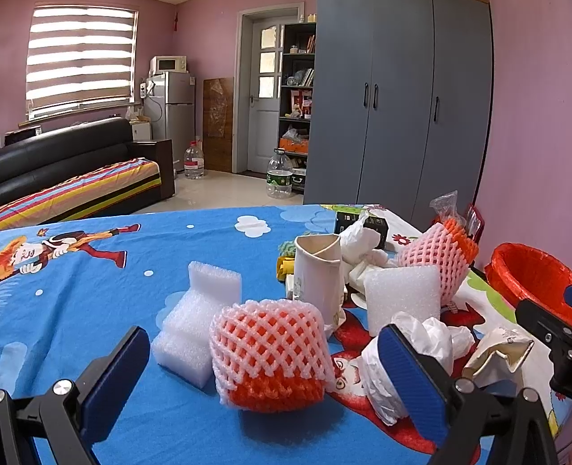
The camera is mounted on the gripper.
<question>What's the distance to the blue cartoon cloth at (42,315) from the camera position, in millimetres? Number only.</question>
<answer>211</answer>
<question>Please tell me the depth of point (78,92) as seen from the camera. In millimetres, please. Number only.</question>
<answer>2133</answer>
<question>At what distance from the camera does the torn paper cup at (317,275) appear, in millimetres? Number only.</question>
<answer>226</answer>
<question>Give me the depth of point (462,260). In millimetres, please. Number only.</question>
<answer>269</answer>
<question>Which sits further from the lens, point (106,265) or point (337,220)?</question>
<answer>point (337,220)</answer>
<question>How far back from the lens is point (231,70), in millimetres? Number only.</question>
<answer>2861</answer>
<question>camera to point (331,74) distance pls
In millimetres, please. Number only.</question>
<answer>1613</answer>
